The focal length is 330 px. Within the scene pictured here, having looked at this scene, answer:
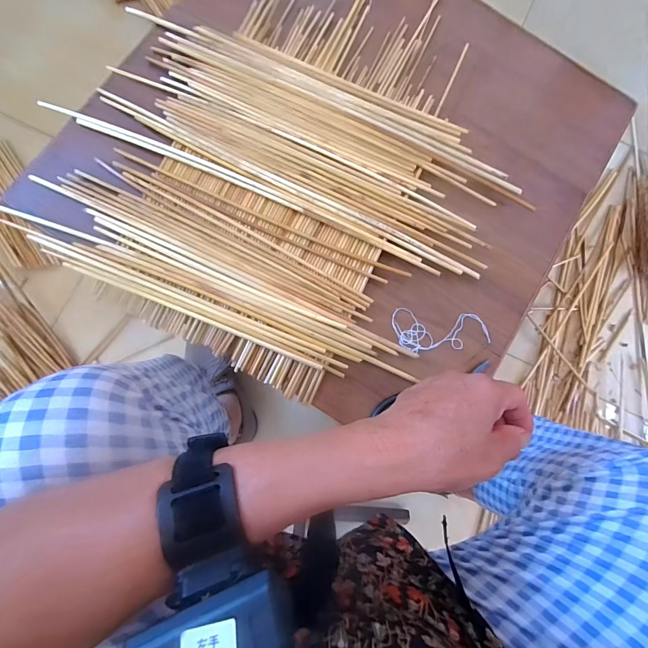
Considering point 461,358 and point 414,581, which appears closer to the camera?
point 414,581

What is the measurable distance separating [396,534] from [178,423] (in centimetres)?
28.5

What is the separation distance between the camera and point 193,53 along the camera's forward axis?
1.509 feet

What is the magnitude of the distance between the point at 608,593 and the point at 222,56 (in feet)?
2.397

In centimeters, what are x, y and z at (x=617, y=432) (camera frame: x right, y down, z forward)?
(63.3, 22.9, 69.0)

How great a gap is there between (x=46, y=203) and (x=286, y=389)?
15.36 inches

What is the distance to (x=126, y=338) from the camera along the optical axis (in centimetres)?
67.6

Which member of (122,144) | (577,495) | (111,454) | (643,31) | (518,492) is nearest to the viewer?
(111,454)

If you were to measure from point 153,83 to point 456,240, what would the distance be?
0.471 meters

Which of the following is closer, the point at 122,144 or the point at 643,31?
the point at 122,144

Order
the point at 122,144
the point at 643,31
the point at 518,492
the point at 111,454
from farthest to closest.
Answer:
the point at 643,31 > the point at 122,144 > the point at 518,492 > the point at 111,454

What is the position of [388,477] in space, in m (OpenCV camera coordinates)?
(0.036, 0.082, 0.182)

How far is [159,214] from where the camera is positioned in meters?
0.444

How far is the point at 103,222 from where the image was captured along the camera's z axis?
1.433ft

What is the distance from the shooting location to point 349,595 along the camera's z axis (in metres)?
0.281

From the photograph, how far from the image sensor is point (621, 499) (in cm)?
28.3

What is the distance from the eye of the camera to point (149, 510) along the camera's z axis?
0.552 feet

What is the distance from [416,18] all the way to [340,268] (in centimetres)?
41.5

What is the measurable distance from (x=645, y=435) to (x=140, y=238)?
1020mm

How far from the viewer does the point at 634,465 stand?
0.294 m

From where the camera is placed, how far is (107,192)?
0.439m

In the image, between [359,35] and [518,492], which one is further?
[359,35]

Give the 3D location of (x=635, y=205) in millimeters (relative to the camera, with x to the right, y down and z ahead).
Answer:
(733, -282, 727)
